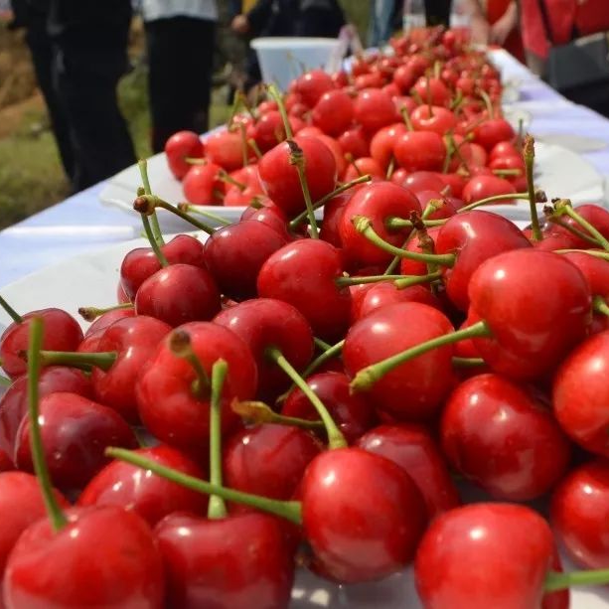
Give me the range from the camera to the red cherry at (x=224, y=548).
19.0cm
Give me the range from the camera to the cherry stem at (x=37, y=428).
19.0cm
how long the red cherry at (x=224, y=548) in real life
2.3cm
